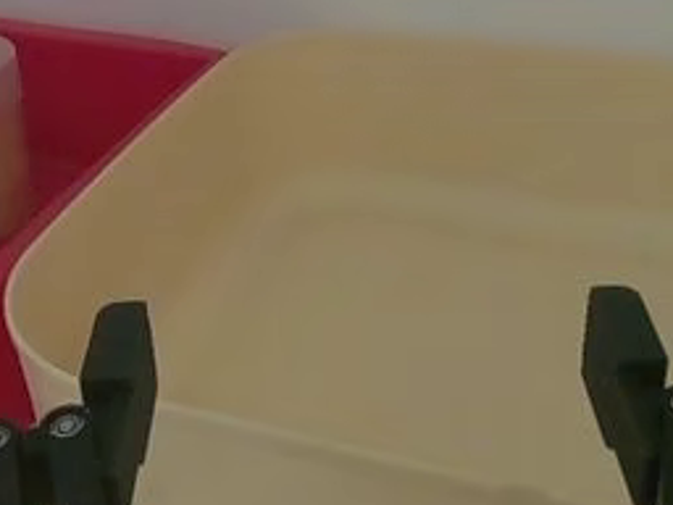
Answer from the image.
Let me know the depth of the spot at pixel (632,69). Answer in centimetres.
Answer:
42.9 cm
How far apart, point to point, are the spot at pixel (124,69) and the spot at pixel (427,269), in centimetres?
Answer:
16.1 cm
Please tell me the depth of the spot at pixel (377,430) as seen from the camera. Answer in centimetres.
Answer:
36.4 cm
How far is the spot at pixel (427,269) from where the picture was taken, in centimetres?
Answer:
43.3 cm
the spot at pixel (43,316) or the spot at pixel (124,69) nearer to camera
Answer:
the spot at pixel (43,316)
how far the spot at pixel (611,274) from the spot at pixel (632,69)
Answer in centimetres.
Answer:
8.6 cm
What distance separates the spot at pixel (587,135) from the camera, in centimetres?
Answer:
44.5 cm
